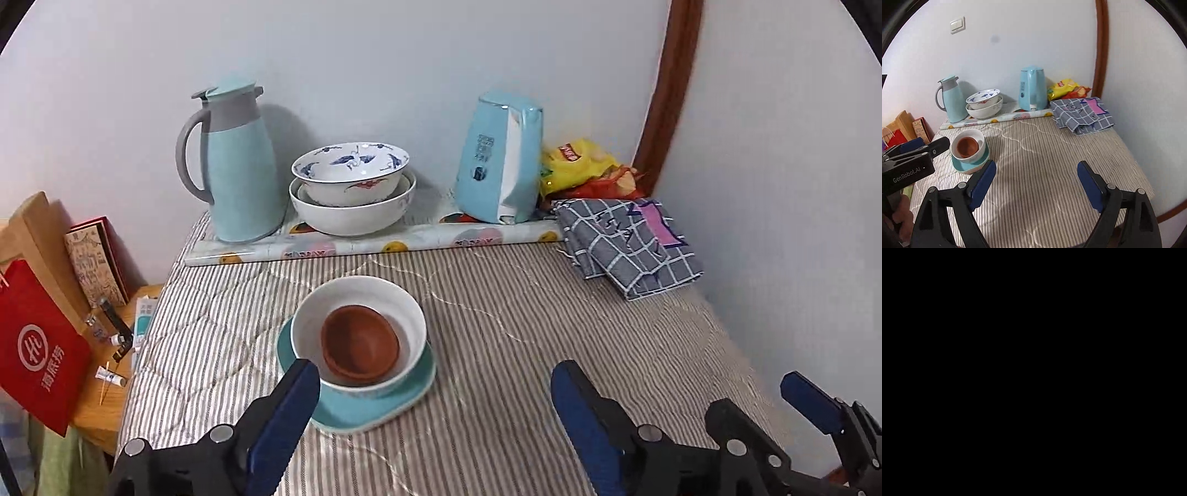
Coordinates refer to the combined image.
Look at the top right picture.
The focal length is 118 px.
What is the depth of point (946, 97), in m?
0.436
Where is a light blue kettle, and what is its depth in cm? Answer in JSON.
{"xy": [1032, 89], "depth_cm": 44.2}
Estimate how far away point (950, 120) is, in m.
0.512
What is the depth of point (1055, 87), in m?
0.596
